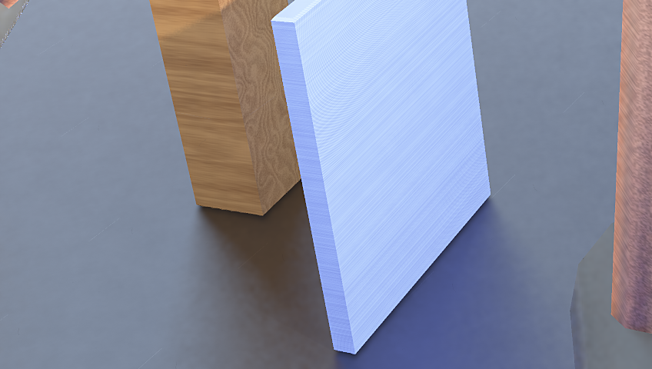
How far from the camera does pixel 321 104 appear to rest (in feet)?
6.74

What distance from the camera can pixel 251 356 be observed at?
2261 mm

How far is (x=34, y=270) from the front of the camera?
8.425ft

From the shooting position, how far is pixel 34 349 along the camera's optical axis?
236.6 cm

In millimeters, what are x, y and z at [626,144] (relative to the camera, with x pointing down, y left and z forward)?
(-13, -94, 498)

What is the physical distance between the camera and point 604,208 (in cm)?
245.4

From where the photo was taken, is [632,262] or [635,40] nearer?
[635,40]

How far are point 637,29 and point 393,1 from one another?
172.4 cm

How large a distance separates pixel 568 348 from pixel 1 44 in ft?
5.65

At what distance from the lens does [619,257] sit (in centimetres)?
52.1

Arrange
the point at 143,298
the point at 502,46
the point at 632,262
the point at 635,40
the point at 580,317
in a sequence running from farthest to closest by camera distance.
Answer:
the point at 502,46
the point at 143,298
the point at 580,317
the point at 632,262
the point at 635,40

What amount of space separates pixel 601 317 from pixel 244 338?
1777 mm

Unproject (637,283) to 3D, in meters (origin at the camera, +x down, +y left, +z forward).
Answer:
(0.032, -0.100, 0.510)

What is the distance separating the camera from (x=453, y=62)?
2365 mm

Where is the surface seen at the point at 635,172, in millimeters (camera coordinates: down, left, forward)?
(-4, -96, 493)

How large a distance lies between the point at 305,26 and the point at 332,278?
0.37 meters

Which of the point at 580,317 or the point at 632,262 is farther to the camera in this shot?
the point at 580,317

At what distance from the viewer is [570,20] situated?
3069 millimetres

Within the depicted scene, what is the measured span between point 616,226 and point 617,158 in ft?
0.08

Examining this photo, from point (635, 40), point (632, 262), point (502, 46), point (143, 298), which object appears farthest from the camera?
point (502, 46)

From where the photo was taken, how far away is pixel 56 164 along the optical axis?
2883 mm
